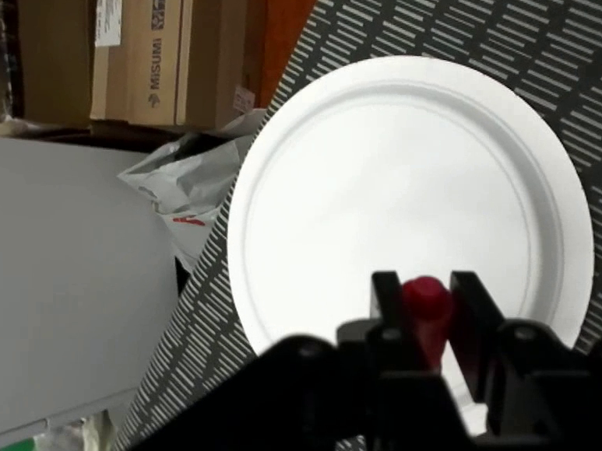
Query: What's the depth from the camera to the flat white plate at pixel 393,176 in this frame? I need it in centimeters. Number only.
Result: 37.7
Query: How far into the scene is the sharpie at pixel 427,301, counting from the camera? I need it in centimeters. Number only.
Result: 15.2
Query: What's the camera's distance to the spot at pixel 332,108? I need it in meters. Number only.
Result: 0.398
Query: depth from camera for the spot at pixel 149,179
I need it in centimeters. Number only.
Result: 92.1
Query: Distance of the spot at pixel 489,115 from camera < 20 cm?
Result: no
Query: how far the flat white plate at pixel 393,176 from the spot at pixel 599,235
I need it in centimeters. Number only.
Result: 12.8
